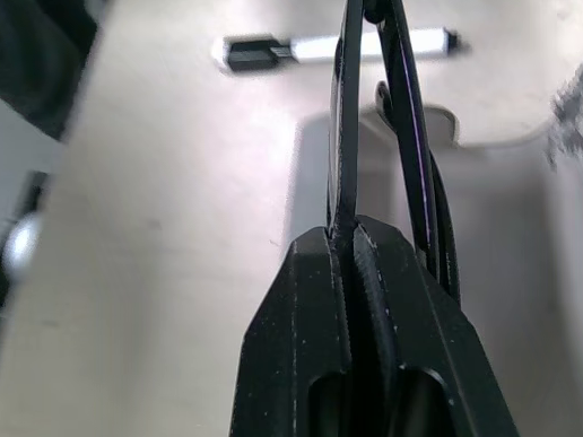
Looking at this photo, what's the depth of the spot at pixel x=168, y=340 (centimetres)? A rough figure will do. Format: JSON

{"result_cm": 18}

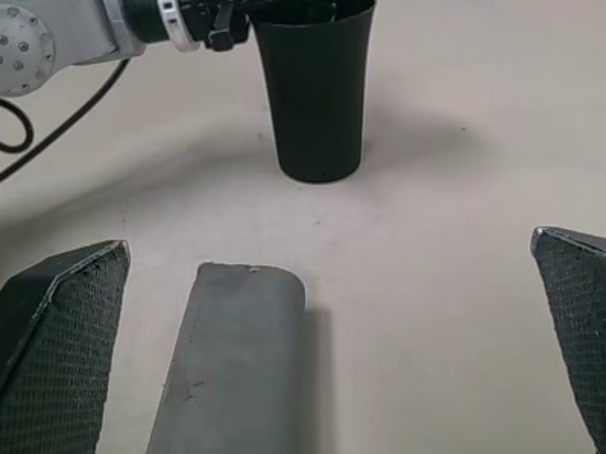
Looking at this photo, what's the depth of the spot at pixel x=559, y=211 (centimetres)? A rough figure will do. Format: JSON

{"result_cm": 37}

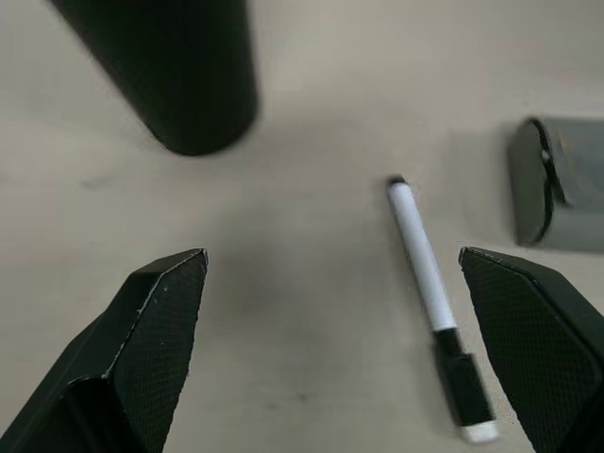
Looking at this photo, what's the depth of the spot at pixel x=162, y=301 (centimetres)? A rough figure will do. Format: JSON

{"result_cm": 7}

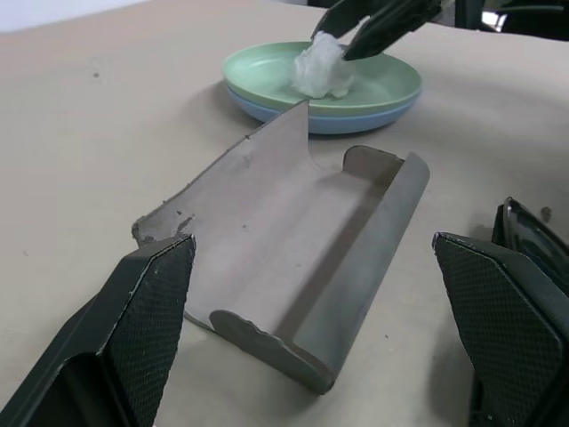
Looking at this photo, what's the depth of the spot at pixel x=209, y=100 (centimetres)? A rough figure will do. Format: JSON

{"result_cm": 36}

